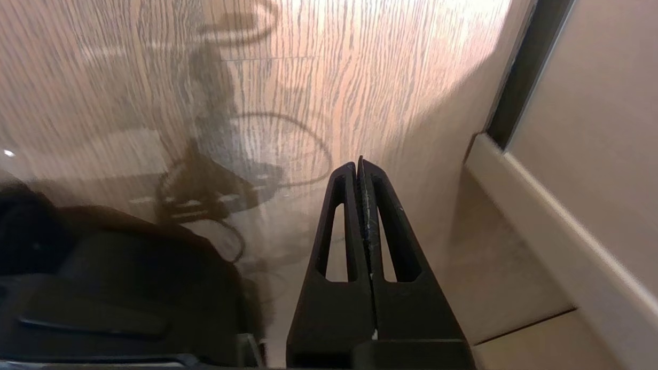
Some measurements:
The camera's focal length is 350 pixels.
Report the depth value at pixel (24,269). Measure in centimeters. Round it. Roughly 38 centimeters
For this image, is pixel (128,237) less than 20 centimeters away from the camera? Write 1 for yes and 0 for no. 0
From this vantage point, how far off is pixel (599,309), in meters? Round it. Roughly 0.33 meters
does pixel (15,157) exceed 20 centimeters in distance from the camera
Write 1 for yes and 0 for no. 1
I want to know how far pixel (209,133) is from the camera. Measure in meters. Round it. Roughly 0.44 meters
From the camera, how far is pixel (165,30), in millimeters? Roughly 353 millimeters
